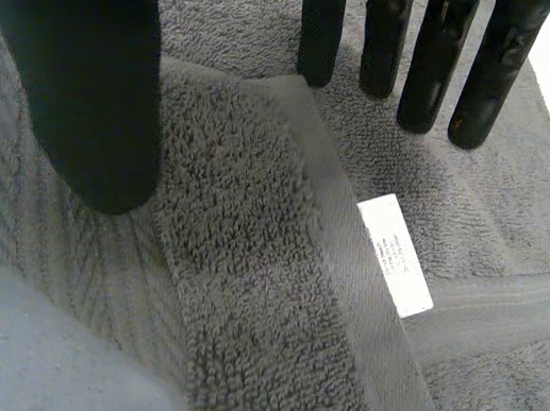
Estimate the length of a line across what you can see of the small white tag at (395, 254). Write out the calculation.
Real span: about 5.0 cm
Edge pixels: (376, 199), (416, 312)
Apparent span = sqrt((416 - 376)^2 + (312 - 199)^2) = 120 px
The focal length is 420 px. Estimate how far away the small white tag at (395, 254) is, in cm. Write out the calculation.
Distance from the camera = focal length * real span / apparent span = 420 * 5.0 / 120 = 17.5 cm
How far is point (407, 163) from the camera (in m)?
0.196
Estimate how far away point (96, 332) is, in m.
0.106
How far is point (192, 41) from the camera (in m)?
0.149
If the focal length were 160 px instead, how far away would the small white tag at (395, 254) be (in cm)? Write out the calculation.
Distance from the camera = focal length * real span / apparent span = 160 * 5.0 / 120 = 6.7 cm
